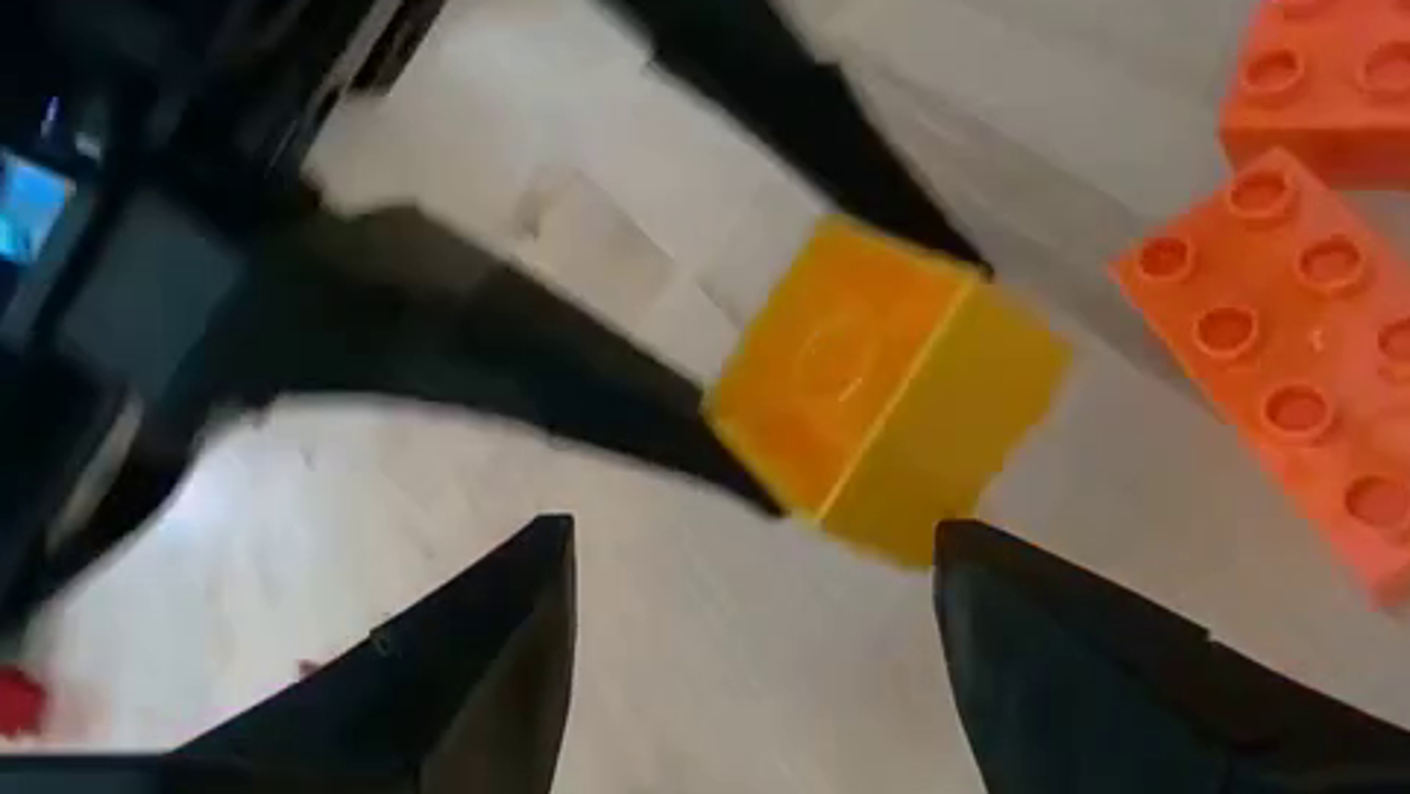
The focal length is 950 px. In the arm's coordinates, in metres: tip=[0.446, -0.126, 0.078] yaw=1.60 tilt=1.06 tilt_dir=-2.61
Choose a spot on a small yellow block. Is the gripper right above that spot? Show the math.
Small yellow block: pixel (880, 399)
Spot straight below the gripper: (1044, 686)
Error right in the picture ≈ 0.019 m, ignoring height (the point only appears left of the landing spot because of the viewpoint)
Error up in the picture ≈ 0.011 m
Picture right, in the arm's axes = (cos(yaw), sin(yaw)) = (cos(1.60), sin(1.60)) = (-0.029, 1.000)
Picture up, in the arm's axes = (-sin(yaw), cos(yaw)) = (-1.000, -0.029)
Move = error right × picture right + error up × picture up = 0.019 × (-0.029, 1.000) + 0.011 × (-1.000, -0.029) = (-0.012, 0.019) m
New position = tip + move = (0.446, -0.126) + (-0.012, 0.019) = (0.434, -0.107) m
Length of the move = √((-0.012)² + 0.019²) = 0.022 m
Lined up (within 0.02 m)? 0.022 ≥ 0.02, so no
